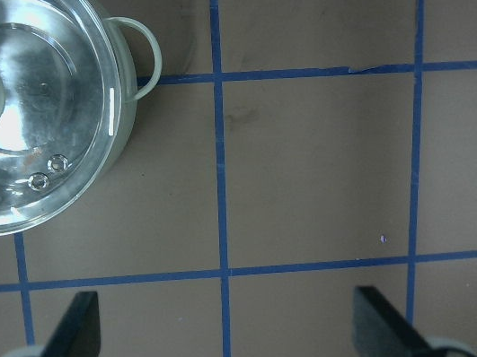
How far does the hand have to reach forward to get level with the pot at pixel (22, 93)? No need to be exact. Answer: 24 centimeters
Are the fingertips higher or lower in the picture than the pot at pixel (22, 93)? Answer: lower
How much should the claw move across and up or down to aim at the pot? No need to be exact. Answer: left: 17 centimeters, then up: 8 centimeters
